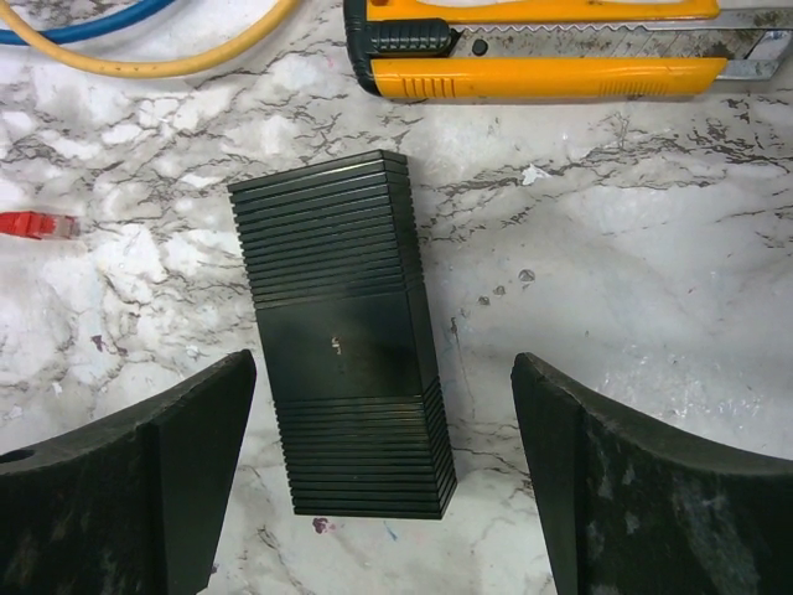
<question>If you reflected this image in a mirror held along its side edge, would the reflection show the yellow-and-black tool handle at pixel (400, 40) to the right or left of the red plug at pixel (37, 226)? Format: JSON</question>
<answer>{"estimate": "left"}</answer>
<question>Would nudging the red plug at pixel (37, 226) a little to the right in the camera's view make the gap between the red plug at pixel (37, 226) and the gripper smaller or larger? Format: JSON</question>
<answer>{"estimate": "smaller"}</answer>
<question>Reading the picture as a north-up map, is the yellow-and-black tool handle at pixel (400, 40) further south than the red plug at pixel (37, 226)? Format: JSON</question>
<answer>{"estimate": "no"}</answer>
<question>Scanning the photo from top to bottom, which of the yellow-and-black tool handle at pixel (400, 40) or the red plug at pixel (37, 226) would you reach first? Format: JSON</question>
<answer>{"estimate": "the yellow-and-black tool handle"}</answer>
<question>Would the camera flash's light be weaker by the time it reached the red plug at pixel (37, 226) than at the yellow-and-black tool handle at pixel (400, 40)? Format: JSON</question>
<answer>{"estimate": "yes"}</answer>
